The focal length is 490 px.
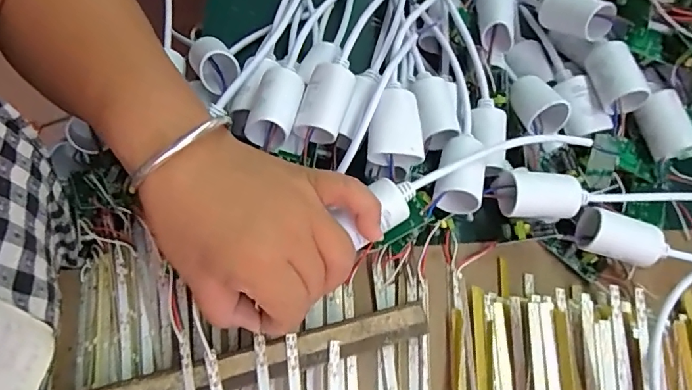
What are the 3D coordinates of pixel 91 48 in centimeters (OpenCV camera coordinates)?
(-13.5, -7.8, 25.7)

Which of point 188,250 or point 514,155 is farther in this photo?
point 514,155

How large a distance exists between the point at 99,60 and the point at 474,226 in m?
0.270

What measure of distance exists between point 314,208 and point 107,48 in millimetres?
141

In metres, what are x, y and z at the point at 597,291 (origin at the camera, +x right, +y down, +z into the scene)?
(0.163, 0.063, 0.325)

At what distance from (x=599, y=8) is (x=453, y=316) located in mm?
226

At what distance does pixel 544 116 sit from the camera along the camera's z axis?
339 mm

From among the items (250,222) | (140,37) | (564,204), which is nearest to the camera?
(250,222)

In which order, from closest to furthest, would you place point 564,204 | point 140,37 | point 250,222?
point 250,222
point 140,37
point 564,204

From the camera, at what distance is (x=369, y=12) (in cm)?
38.1

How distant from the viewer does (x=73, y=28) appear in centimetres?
25.5

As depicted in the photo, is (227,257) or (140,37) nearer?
(227,257)

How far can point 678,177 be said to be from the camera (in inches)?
13.69

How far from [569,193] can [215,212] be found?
0.706 ft

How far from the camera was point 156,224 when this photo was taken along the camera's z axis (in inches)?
9.36

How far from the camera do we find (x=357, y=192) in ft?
0.847

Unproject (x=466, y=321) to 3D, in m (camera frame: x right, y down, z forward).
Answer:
(0.076, 0.080, 0.313)

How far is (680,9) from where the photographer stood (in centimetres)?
31.7

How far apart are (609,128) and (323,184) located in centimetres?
20.9

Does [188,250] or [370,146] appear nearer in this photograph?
[188,250]

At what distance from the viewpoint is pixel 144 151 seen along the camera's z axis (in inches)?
9.48

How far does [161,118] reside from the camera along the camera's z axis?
0.247 m

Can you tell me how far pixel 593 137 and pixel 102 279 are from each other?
1.074ft
